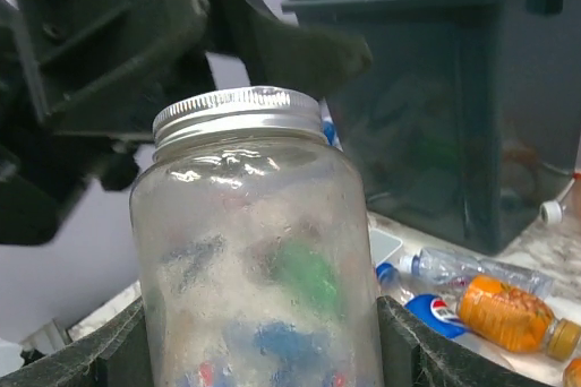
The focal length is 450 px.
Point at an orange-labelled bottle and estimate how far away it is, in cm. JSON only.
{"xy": [512, 314], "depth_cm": 45.8}
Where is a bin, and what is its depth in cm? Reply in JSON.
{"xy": [461, 87], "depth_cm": 44.5}
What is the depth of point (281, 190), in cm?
10.8
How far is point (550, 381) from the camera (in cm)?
44.8
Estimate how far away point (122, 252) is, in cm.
82.8
